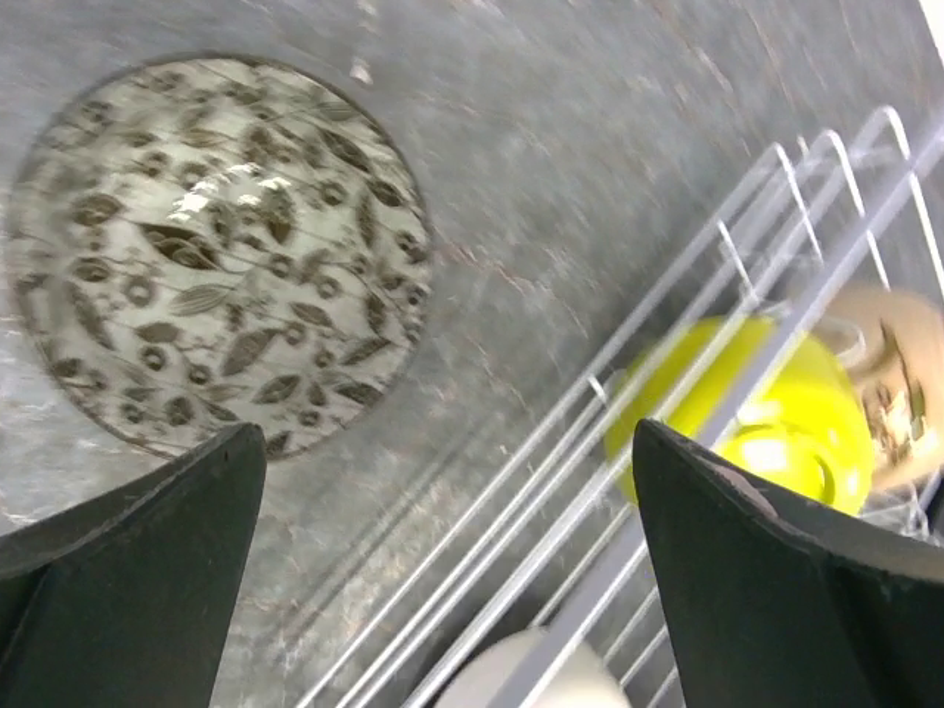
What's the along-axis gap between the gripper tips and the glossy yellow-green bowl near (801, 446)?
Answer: 4.5cm in the pointing direction.
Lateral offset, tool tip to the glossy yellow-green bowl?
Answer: 13.4cm to the right to line up with the glossy yellow-green bowl.
